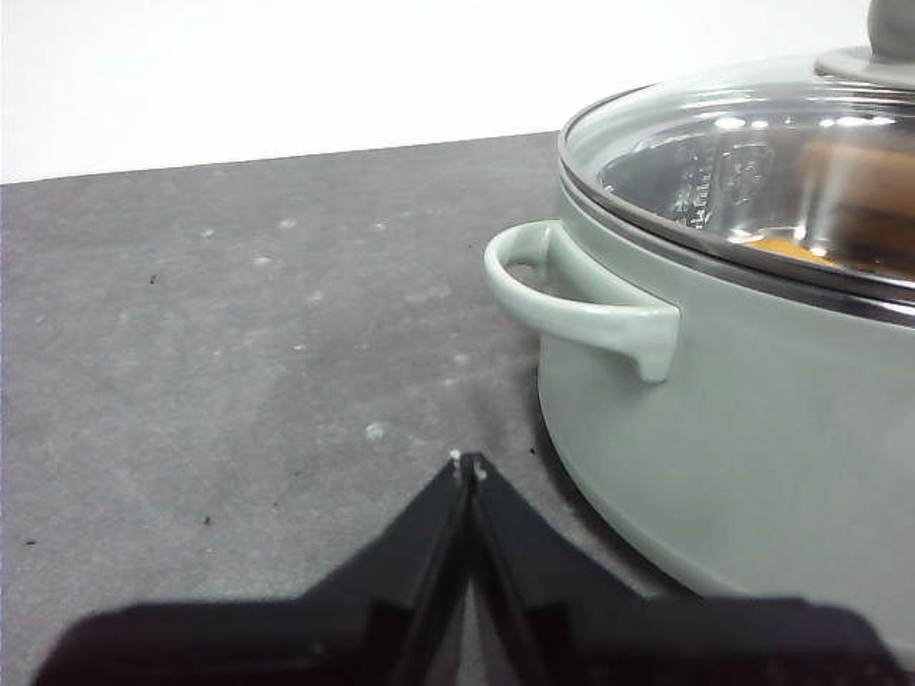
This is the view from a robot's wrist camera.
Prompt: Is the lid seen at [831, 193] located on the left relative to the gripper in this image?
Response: no

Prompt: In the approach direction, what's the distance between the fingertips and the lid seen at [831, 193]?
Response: roughly 22.8cm

